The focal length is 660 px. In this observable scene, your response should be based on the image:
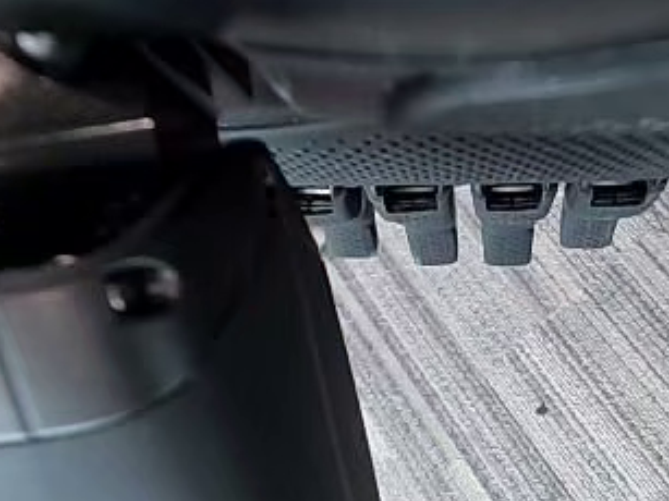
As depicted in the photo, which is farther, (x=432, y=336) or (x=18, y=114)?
(x=432, y=336)

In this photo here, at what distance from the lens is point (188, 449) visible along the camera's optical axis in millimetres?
52

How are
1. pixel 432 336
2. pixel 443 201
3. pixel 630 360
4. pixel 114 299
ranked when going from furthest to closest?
pixel 432 336, pixel 630 360, pixel 443 201, pixel 114 299

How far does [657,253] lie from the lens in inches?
22.47

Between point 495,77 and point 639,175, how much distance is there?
1.49 inches

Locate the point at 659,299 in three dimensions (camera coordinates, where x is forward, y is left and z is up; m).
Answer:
(0.560, -0.293, -0.042)

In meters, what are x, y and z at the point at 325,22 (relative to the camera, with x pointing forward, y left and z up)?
(0.057, 0.000, 0.018)

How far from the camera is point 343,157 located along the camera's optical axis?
8.3 cm

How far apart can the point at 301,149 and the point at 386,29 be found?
0.026 metres

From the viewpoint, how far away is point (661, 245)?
571 millimetres

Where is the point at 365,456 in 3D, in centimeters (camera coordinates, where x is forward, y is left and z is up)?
(7.4, -0.3, -2.4)

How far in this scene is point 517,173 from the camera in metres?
0.087

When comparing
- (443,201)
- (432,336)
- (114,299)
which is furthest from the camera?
(432,336)

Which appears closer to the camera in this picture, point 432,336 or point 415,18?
point 415,18

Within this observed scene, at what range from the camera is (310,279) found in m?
0.068

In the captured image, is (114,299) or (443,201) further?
(443,201)

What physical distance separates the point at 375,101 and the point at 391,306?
0.662m

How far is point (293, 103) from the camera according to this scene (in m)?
0.069

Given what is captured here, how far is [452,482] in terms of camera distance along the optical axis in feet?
2.070

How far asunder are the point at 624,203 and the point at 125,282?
0.085 meters

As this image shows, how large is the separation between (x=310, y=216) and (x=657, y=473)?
1.775 ft

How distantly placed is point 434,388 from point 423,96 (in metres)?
0.630

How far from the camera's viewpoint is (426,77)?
0.062 m
